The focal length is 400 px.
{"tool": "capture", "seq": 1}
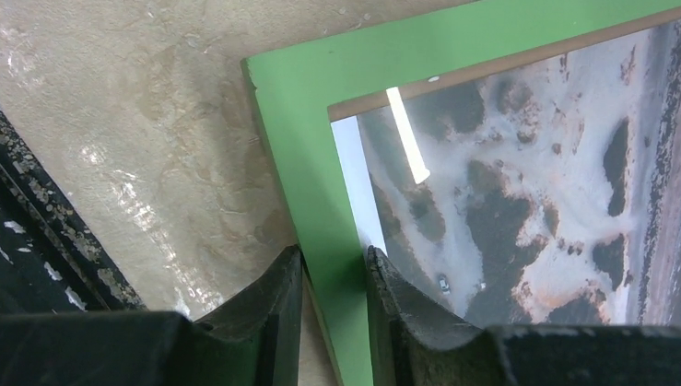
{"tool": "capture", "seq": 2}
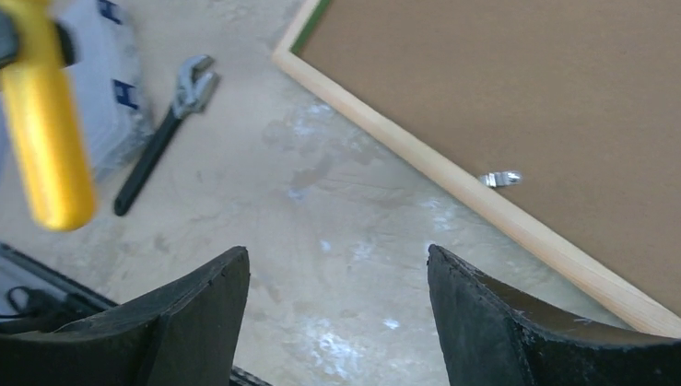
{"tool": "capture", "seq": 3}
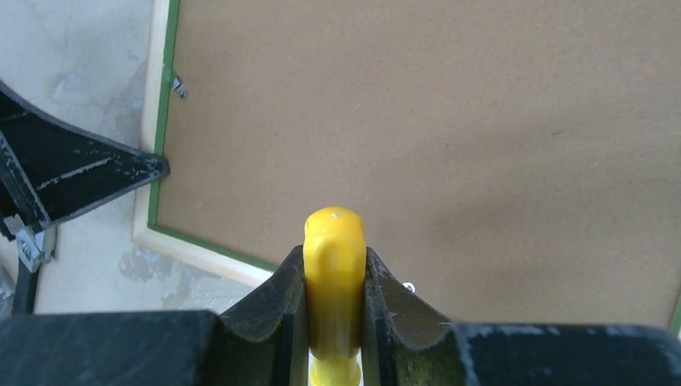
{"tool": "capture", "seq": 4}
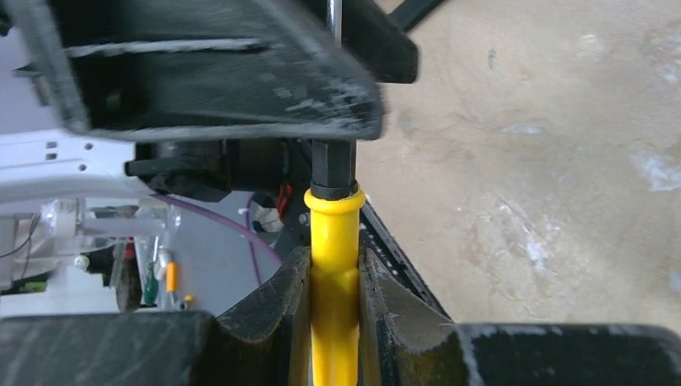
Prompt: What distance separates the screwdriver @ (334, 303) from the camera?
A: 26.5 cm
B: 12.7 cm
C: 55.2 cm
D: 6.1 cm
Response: B: 12.7 cm

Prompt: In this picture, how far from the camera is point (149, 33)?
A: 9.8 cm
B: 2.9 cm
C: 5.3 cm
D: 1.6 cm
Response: A: 9.8 cm

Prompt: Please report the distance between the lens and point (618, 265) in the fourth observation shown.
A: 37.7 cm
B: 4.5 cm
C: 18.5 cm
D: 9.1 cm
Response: C: 18.5 cm

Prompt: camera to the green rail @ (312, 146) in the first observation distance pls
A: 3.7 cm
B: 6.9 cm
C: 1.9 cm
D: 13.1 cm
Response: D: 13.1 cm

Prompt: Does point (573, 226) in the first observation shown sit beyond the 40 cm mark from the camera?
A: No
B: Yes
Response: A: No

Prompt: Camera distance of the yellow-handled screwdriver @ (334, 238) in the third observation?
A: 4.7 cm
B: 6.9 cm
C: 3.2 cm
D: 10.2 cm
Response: D: 10.2 cm

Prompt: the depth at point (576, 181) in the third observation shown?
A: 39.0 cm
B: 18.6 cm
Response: B: 18.6 cm

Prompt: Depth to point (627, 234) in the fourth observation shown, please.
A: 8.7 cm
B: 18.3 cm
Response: B: 18.3 cm

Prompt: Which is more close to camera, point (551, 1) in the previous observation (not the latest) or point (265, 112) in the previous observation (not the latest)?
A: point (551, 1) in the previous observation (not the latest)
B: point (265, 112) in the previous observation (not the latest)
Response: A: point (551, 1) in the previous observation (not the latest)

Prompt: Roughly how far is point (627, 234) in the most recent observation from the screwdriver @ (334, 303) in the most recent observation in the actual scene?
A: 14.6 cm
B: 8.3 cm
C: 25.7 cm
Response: A: 14.6 cm

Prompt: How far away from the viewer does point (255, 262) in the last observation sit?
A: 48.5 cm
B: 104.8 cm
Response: A: 48.5 cm

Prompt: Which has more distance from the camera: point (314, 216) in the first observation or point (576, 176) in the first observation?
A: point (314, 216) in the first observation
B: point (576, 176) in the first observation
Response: B: point (576, 176) in the first observation

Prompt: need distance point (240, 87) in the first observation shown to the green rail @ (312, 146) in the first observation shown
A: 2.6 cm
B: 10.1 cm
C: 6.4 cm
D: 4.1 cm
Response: D: 4.1 cm

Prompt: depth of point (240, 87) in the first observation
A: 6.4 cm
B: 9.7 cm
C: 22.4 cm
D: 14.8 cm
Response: D: 14.8 cm

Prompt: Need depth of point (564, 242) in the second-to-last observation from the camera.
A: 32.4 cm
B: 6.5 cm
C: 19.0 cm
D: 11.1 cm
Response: C: 19.0 cm

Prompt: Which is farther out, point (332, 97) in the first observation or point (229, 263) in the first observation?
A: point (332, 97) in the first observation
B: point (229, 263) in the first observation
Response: B: point (229, 263) in the first observation

